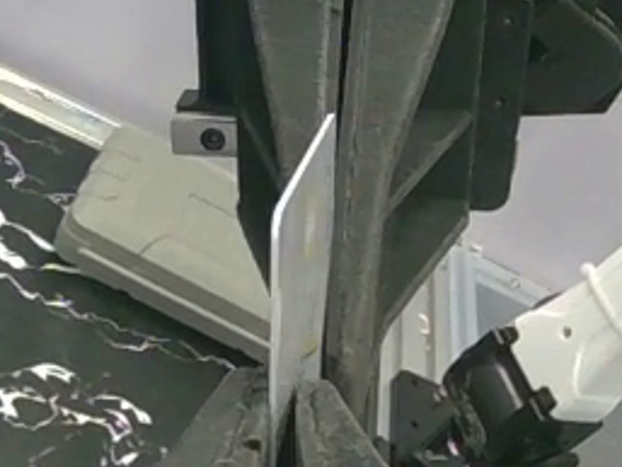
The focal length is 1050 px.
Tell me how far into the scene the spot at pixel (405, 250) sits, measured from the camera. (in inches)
That's 8.5 in.
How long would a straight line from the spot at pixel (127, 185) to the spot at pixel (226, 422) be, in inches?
About 23.6 in.
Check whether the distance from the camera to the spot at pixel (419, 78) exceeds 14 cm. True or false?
True.
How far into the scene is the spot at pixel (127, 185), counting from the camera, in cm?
The depth is 70.4 cm.
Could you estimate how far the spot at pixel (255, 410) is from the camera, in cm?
Looks like 12.5 cm.
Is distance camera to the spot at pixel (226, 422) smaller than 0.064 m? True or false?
False.
